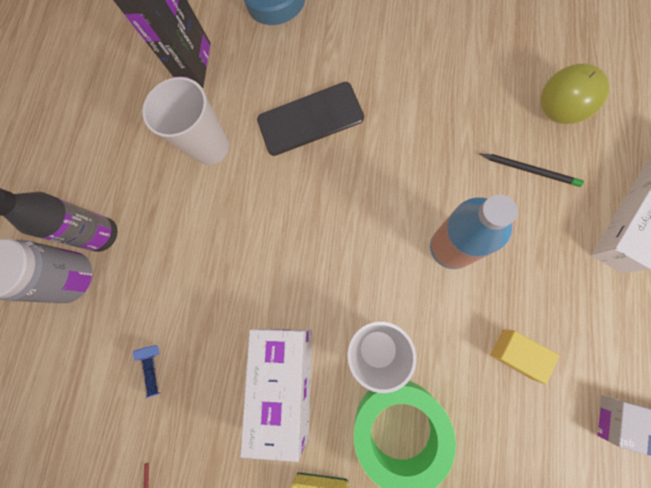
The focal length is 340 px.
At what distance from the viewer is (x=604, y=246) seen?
437mm

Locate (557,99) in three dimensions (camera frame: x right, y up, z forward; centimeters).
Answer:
(30.8, 19.2, 45.3)

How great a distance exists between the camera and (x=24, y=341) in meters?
0.514

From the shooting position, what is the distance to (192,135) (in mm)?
446

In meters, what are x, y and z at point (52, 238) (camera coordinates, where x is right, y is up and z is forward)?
(-0.358, 0.007, 0.446)

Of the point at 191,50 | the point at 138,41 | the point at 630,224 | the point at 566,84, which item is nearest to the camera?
the point at 630,224

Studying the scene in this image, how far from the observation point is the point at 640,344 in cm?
42.7

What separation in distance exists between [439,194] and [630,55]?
0.359 m

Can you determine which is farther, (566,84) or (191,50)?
(191,50)

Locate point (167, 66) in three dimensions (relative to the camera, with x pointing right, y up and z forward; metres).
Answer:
(-0.246, 0.277, 0.530)

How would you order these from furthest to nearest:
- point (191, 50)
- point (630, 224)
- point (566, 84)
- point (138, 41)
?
point (138, 41)
point (191, 50)
point (566, 84)
point (630, 224)

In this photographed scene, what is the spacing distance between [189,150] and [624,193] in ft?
1.995

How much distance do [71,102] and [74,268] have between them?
0.318 metres

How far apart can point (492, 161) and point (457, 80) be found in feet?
0.474

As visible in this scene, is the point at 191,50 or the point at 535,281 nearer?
the point at 535,281

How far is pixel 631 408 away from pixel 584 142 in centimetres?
34.8

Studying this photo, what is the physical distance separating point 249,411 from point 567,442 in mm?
384

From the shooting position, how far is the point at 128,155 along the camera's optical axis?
1.850 ft

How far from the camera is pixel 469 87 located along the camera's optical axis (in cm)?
52.5

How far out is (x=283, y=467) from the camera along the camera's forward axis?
44.0 cm

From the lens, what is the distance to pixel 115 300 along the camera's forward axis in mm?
513

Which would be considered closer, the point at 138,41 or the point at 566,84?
the point at 566,84

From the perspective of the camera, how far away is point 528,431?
1.377 feet
